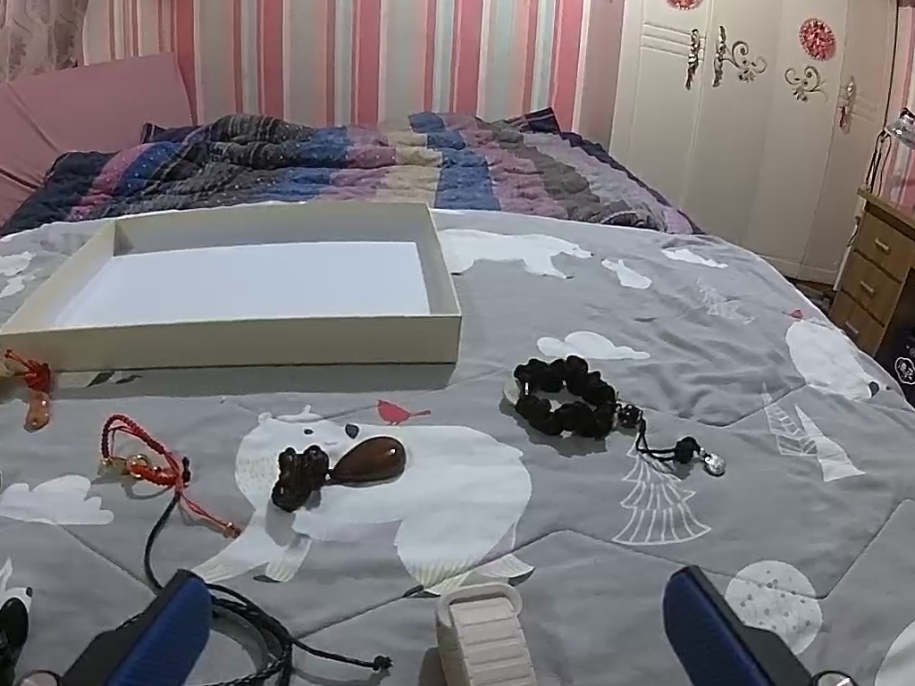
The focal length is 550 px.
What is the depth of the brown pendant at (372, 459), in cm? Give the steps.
Real size ~ 3.5 cm
Endpoints: (336, 464), (406, 456)
Size in pixels = sqrt((406 - 336)**2 + (464 - 456)**2) = 70 px
Depth = focal length * real size / size in pixels = 550 * 3.5 / 70 = 27.5 cm
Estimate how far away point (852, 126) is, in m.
1.964
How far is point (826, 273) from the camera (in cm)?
249.0
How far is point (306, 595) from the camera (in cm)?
21.2
